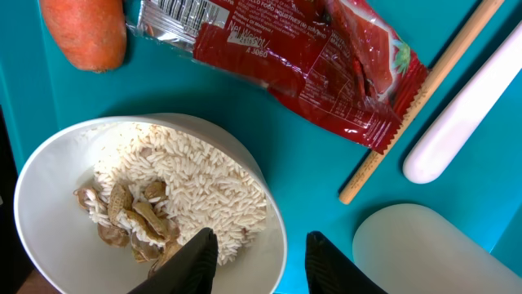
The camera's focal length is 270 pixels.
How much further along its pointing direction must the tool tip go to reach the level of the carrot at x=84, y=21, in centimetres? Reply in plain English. The remaining forward travel before the fingers are even with the carrot at x=84, y=21 is 4.0 centimetres.
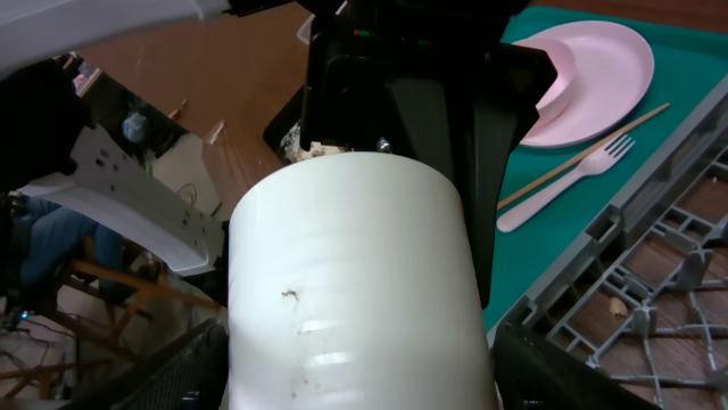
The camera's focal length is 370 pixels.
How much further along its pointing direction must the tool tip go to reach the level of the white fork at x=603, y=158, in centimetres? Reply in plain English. The remaining forward travel before the fingers are even with the white fork at x=603, y=158 is 30.3 centimetres.
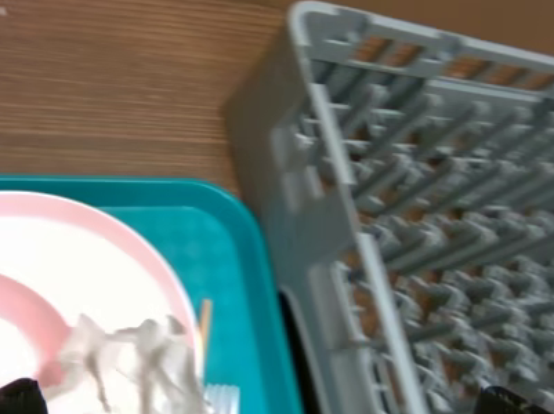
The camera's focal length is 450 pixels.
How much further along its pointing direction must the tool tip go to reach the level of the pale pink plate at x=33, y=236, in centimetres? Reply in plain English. The remaining forward travel before the fingers are even with the pale pink plate at x=33, y=236 is 15.1 centimetres.
